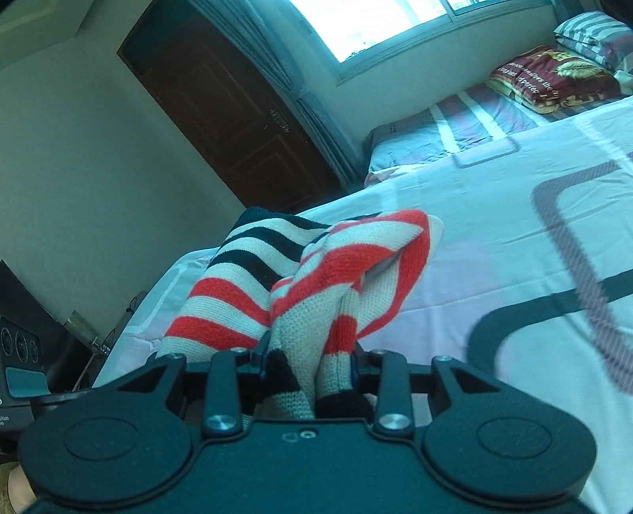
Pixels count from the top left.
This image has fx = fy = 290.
Q1. Along the optical axis, what's the offset from pixel 473,280 to pixel 250,102? In m, please.
A1. roughly 1.49 m

